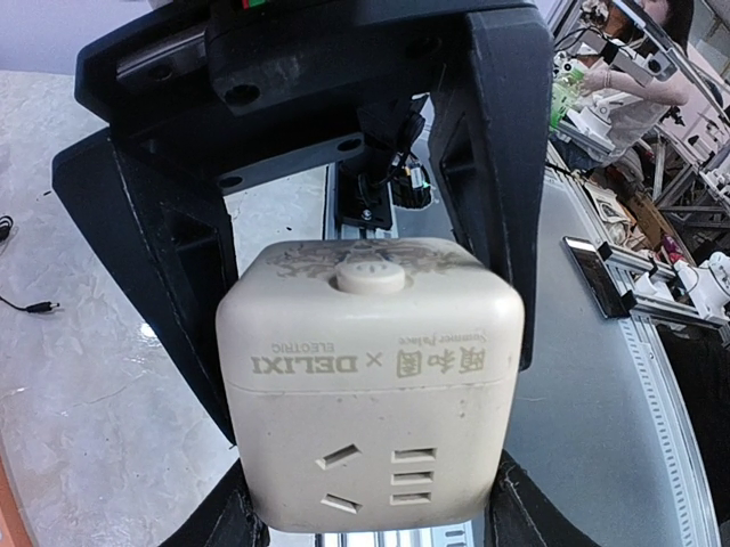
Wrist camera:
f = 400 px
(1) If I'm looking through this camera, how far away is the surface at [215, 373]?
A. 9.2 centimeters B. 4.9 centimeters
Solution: A.
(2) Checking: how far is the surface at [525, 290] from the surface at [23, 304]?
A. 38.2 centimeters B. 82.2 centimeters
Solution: A.
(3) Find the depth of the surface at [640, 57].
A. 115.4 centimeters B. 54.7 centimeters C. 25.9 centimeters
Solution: B.
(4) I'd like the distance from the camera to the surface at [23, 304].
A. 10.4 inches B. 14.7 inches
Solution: A.
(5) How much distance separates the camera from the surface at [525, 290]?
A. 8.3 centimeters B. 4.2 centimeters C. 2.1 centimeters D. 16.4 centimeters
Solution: A.
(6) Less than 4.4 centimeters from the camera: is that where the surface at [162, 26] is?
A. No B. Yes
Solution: A.
